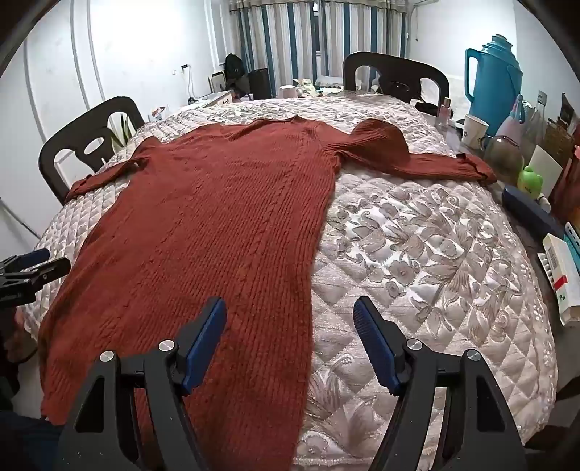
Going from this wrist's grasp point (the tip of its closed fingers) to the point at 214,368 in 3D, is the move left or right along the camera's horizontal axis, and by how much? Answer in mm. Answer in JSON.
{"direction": "left", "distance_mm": 46}

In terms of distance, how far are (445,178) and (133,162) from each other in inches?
19.57

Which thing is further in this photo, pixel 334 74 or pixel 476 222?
pixel 334 74

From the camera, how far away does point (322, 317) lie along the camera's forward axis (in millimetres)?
144

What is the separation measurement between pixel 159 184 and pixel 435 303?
0.34 meters

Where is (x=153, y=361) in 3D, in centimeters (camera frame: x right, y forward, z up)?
(-4.8, 6.0, -4.2)

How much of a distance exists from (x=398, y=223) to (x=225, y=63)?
3862 millimetres

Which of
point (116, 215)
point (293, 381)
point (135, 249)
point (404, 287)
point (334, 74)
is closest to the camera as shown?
point (293, 381)

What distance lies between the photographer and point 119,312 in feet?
0.46

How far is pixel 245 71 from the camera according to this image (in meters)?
2.81

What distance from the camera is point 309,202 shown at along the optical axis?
21.3 cm

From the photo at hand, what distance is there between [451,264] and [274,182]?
0.20 meters

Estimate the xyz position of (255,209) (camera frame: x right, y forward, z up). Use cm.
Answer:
(-3.2, 21.1, 3.3)

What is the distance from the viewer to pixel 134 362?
0.06 m

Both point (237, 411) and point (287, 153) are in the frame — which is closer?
point (237, 411)

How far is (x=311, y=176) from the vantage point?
0.793 feet

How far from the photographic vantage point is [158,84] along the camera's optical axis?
59.38 inches

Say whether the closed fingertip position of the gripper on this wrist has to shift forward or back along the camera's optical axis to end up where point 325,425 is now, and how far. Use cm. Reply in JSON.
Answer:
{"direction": "back", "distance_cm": 3.3}

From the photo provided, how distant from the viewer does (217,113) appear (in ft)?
1.64

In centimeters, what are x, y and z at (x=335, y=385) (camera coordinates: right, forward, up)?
(2.8, 11.2, -8.5)

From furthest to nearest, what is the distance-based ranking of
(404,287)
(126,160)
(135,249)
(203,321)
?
(126,160) → (135,249) → (404,287) → (203,321)

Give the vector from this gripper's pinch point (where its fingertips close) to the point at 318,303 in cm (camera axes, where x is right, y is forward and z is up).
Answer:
(2.0, 2.3, -0.5)

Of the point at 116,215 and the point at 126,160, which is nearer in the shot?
the point at 116,215

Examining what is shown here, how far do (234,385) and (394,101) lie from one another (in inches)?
27.98

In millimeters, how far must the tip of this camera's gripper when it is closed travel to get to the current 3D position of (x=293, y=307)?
15

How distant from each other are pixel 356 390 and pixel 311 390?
2.7 centimetres

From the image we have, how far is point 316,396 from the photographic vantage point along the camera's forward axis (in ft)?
0.36
